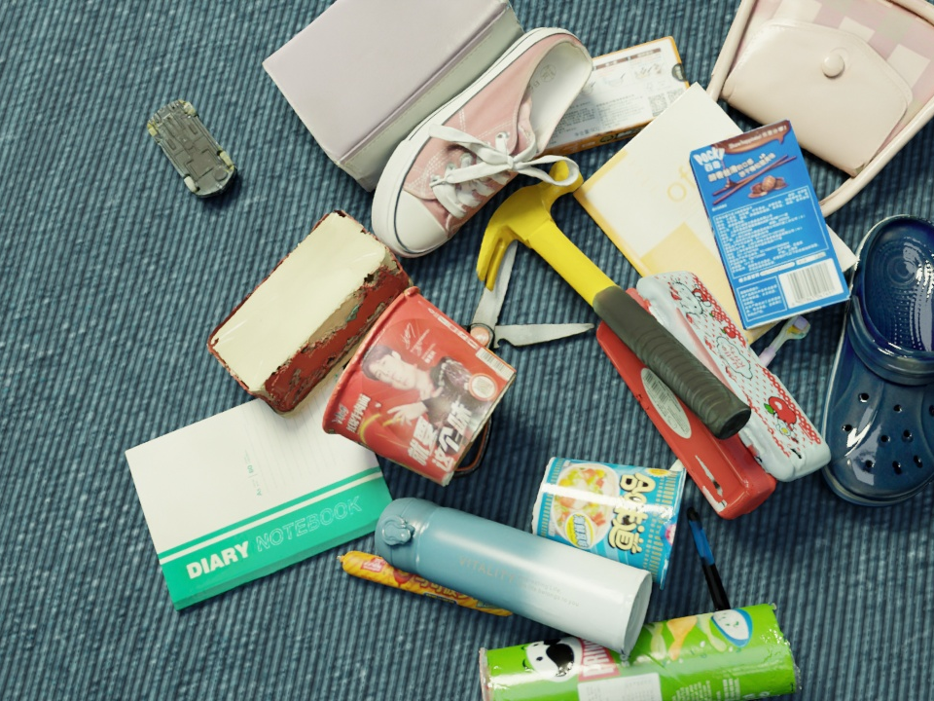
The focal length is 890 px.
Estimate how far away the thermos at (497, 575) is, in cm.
70.2
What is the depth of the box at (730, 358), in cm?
72.9
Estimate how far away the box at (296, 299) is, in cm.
76.5
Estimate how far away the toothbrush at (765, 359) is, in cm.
76.5
